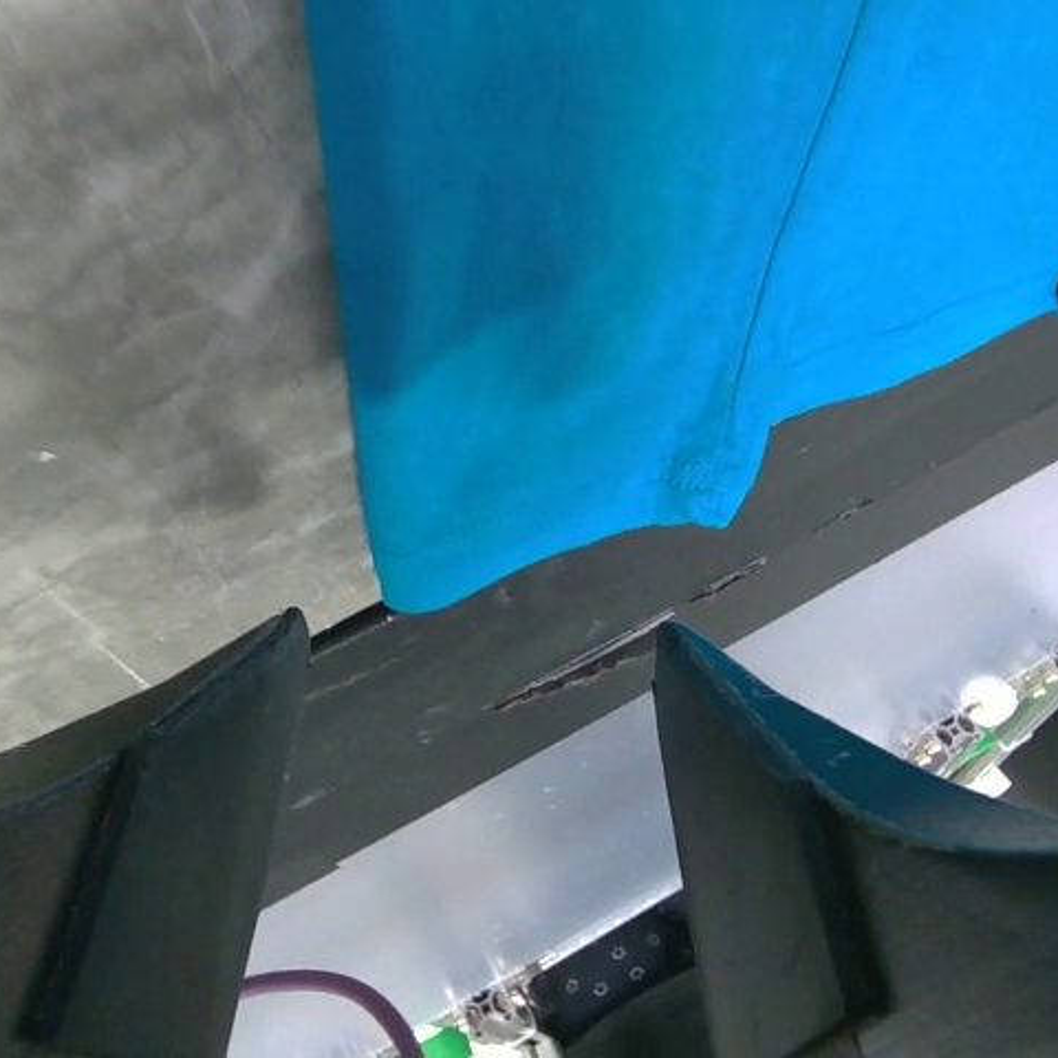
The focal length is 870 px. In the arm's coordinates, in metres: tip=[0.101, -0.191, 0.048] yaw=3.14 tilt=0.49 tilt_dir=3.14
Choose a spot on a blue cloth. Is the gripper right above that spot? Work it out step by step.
Blue cloth: pixel (644, 230)
Going straight down, the gripper lands at: (396, 496)
Error right in the picture ≈ 0.053 m
Error up in the picture ≈ 0.043 m
Picture right, in the arm's axes = (cos(yaw), sin(yaw)) = (cos(3.14), sin(3.14)) = (-1.000, 0.002)
Picture up, in the arm's axes = (-sin(yaw), cos(yaw)) = (-0.002, -1.000)
Move = error right × picture right + error up × picture up = 0.053 × (-1.000, 0.002) + 0.043 × (-0.002, -1.000) = (-0.053, -0.043) m
Target = tip + move = (0.101, -0.191) + (-0.053, -0.043) = (0.048, -0.234) m
Distance to move = √((-0.053)² + (-0.043)²) = 0.068 m
Lined up (within 0.02 m)? 0.068 ≥ 0.02, so no
